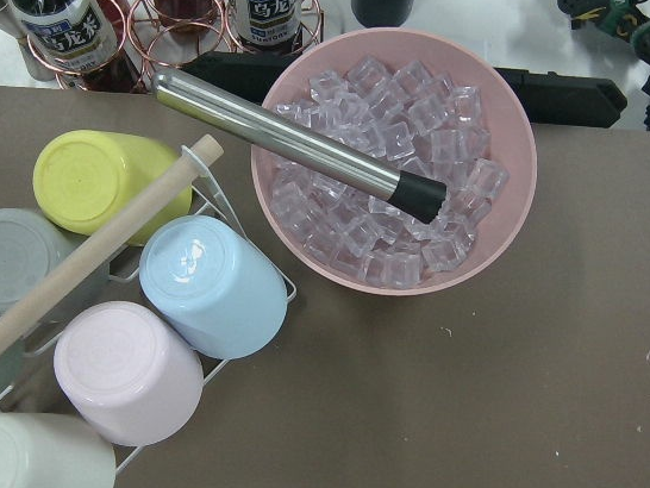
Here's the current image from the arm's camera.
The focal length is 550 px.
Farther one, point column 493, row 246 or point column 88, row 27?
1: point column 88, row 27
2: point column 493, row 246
1
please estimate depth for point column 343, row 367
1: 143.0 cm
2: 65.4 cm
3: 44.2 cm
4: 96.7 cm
3
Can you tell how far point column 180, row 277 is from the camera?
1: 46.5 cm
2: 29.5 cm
2
